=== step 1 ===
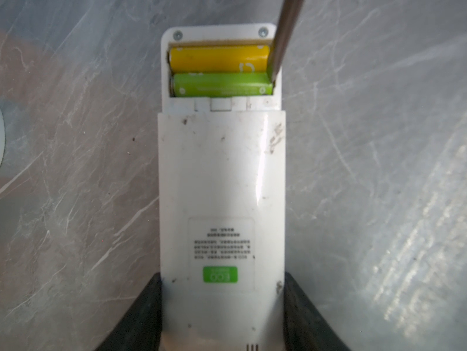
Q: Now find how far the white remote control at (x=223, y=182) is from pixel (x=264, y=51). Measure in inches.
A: About 2.1 inches
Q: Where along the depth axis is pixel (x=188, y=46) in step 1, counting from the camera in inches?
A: About 3.3 inches
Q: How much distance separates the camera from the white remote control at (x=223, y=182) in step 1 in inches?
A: About 3.2 inches
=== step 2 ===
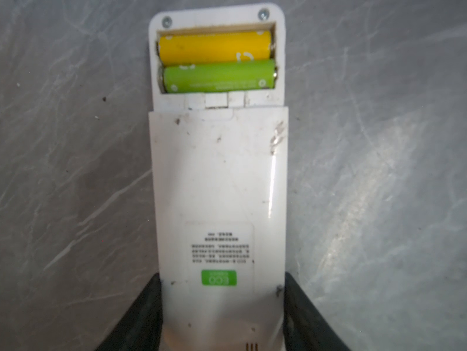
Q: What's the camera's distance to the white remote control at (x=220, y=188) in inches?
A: About 3.1 inches
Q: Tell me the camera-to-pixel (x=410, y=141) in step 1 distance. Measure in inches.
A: About 3.2 inches
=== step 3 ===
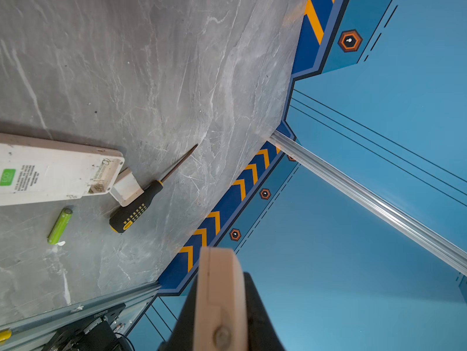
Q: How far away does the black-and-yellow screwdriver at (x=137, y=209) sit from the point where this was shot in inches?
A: About 11.5 inches
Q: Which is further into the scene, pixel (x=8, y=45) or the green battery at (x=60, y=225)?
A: The green battery at (x=60, y=225)
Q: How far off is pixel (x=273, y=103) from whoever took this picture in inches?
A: About 23.5 inches
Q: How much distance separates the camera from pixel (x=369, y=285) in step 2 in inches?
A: About 3.7 inches
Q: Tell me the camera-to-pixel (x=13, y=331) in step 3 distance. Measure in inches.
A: About 10.7 inches
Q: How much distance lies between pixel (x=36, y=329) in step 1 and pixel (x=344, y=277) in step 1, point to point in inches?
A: About 11.3 inches
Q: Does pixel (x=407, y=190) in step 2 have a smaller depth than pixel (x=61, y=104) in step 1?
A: Yes
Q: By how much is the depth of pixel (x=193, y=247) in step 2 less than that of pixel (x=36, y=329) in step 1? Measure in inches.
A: 4.2 inches
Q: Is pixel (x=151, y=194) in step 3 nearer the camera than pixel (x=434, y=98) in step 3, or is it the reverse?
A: Pixel (x=151, y=194) in step 3
